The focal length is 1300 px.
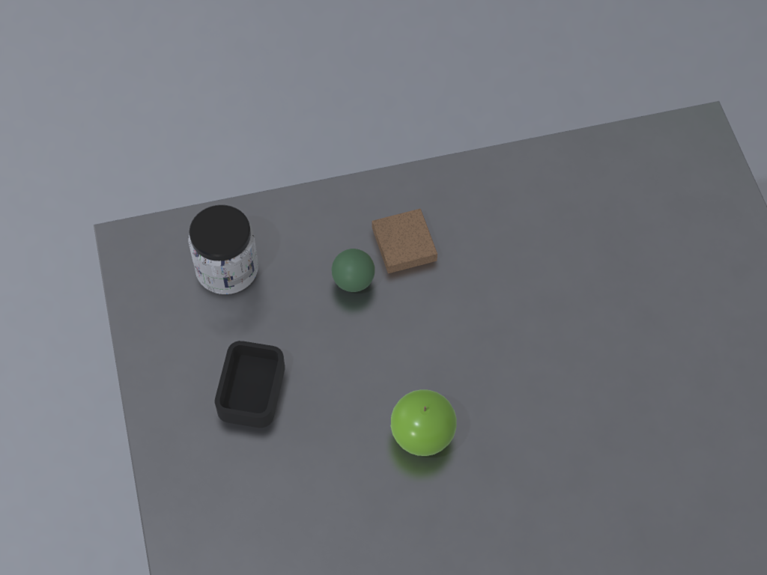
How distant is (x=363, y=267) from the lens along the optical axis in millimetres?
1672

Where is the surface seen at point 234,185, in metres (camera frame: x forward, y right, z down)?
(2.808, -0.321, -0.221)

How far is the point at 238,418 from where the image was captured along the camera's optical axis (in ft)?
5.267

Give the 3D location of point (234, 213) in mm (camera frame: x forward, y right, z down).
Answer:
(1653, -189, -95)

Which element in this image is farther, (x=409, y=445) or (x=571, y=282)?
(x=571, y=282)

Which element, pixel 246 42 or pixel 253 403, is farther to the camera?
pixel 246 42

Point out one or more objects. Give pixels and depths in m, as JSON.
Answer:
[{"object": "box", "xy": [404, 240], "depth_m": 1.729}, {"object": "ball", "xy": [353, 270], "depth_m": 1.668}]

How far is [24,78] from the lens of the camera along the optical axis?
2940 mm

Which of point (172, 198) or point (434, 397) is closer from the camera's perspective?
point (434, 397)

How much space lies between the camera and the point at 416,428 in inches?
60.94

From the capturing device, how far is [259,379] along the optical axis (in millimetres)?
1648

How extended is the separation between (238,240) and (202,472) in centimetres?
29.1

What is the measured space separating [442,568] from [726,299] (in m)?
0.527

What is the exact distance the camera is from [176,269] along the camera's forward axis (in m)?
1.727

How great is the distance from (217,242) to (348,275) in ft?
0.568

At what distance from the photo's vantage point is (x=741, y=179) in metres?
1.805

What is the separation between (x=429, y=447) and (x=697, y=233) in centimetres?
49.9

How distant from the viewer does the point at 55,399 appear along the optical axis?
2.563m
